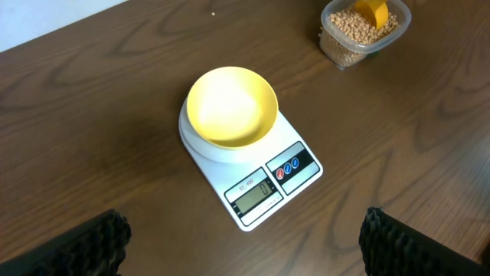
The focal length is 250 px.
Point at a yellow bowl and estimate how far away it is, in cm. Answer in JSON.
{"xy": [232, 100], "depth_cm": 37.3}
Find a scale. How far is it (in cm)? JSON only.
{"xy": [259, 175], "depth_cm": 35.6}
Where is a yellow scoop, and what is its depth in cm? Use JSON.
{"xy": [373, 12], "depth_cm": 42.1}
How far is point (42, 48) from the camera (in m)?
0.426
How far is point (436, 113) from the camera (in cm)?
45.5
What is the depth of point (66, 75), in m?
0.410
